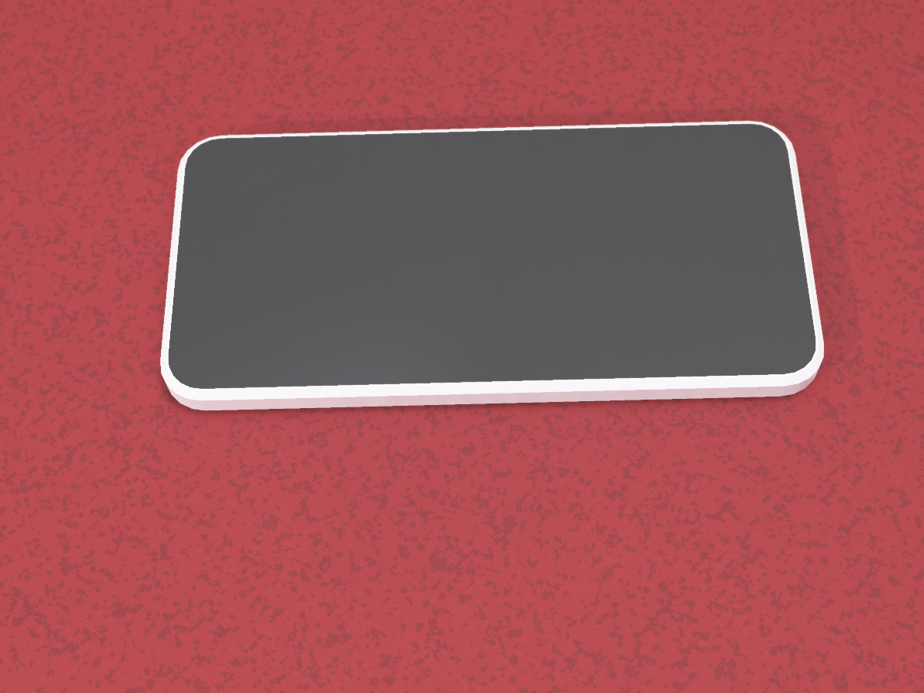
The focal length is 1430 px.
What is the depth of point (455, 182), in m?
0.324
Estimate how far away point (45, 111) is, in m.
0.347
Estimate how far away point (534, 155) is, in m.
0.327
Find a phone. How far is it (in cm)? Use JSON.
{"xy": [490, 267], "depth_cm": 31.4}
